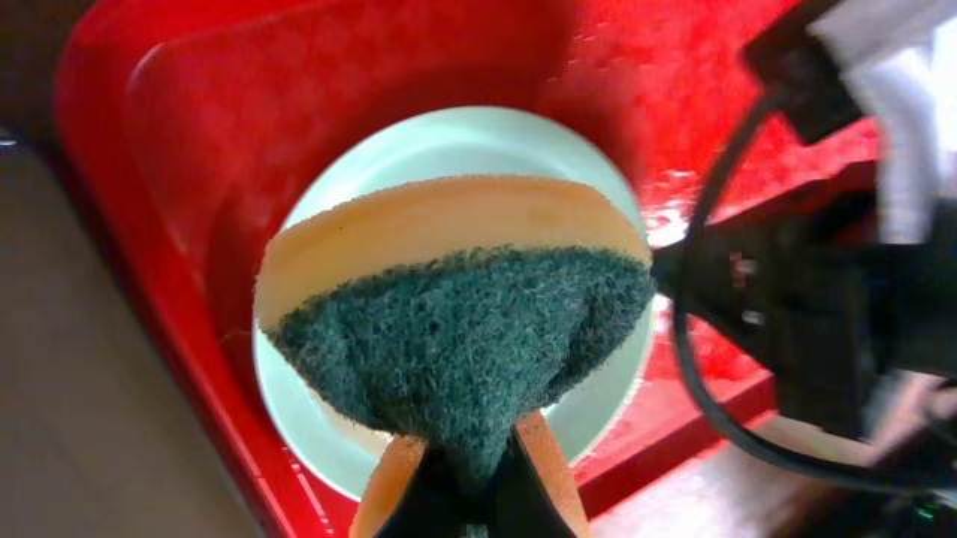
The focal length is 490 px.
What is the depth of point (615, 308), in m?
0.074
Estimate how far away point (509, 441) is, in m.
0.081
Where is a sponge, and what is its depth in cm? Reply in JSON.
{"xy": [455, 299], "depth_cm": 6.5}
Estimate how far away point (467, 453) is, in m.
0.075
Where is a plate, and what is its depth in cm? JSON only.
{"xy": [447, 142], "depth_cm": 21.1}
